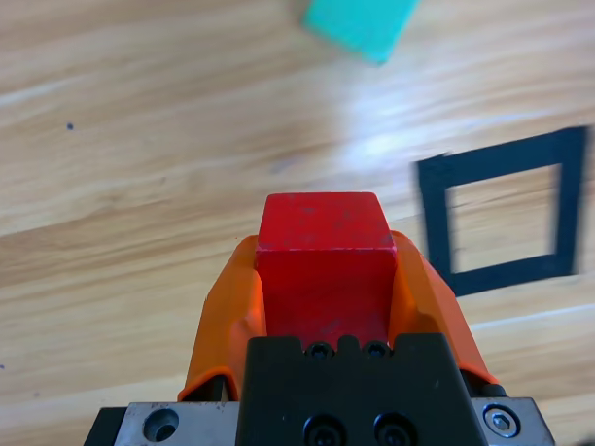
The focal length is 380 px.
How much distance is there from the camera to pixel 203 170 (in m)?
0.227

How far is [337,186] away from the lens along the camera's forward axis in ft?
0.756

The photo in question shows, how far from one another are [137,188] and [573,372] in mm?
345

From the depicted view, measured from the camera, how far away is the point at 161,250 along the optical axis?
0.817 ft

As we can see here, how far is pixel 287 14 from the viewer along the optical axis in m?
0.193

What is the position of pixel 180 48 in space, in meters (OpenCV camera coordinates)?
(-0.061, -0.092, 0.200)

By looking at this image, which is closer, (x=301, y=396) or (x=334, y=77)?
(x=301, y=396)

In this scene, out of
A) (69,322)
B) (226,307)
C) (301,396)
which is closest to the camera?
(301,396)

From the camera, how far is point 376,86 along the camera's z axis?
207 millimetres

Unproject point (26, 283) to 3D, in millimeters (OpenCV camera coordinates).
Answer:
(-186, 42, 260)

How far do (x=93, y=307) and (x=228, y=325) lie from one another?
0.218m

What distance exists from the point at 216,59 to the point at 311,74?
0.051m

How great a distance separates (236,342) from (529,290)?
24.3 centimetres

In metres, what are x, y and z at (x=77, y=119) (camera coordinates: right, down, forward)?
(-0.124, -0.059, 0.215)

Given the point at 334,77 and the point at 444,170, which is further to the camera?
the point at 444,170

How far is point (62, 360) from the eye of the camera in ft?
0.948

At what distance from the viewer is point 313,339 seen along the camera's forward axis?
4.87 inches

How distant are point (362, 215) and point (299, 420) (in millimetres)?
73

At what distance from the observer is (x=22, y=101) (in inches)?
8.31

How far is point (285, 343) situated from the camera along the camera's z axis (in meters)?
0.077

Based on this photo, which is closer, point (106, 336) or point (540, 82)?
point (540, 82)

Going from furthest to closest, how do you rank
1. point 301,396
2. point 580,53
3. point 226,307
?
point 580,53, point 226,307, point 301,396
